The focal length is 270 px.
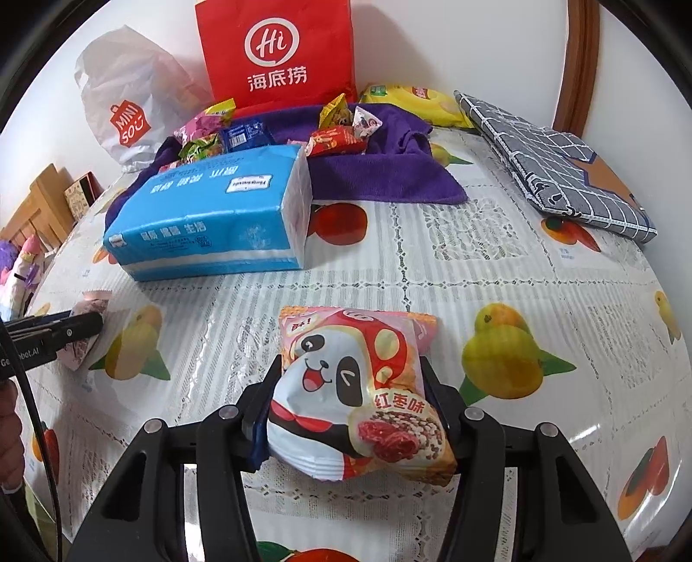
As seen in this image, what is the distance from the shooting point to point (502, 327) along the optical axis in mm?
141

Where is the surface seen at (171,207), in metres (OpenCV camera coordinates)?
(-0.114, -0.055, 0.134)

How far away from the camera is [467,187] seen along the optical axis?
8.94 inches

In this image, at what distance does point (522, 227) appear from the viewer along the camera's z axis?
19.3 cm

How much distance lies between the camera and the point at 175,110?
0.940 feet

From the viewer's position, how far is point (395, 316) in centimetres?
10.1

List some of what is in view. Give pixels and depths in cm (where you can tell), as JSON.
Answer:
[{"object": "puffy panda-print snack bag", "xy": [359, 398], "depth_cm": 7.5}, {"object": "pink packet", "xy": [77, 354]}, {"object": "folded grey checked cloth", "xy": [558, 164], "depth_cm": 24.9}]

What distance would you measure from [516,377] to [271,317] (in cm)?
14.4

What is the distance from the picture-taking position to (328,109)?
0.866ft

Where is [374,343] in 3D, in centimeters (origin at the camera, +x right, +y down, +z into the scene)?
(0.8, 1.7, 9.0)

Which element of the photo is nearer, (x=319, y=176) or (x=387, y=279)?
(x=387, y=279)

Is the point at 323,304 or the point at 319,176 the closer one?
the point at 323,304

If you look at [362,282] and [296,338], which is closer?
[296,338]

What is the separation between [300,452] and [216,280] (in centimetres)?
14.5

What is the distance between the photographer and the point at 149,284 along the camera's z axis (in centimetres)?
17.3

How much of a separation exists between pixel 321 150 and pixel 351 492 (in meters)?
0.225

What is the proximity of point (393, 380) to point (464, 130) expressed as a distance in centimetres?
41.2

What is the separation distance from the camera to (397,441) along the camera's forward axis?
0.205 feet
